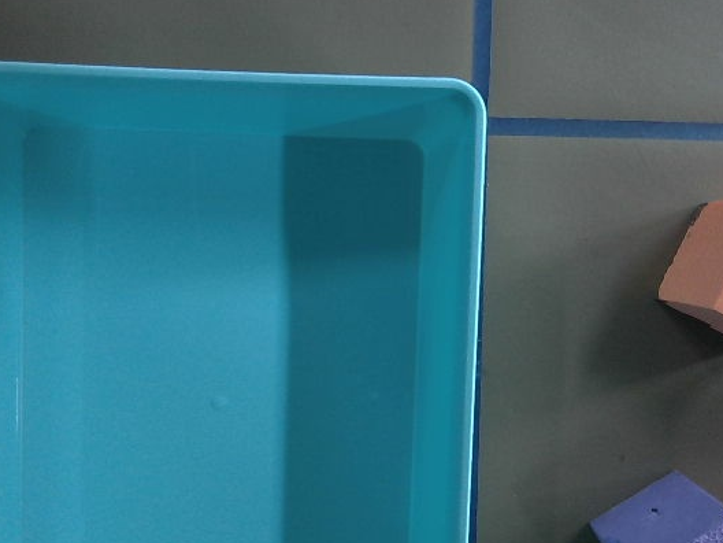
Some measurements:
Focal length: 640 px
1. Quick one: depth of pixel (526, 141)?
35.7 centimeters
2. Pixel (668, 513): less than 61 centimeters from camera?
yes
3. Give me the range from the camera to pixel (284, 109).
29.3 centimeters
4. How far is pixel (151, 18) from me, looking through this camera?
34.4 centimeters
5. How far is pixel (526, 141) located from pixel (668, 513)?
21.6 centimeters
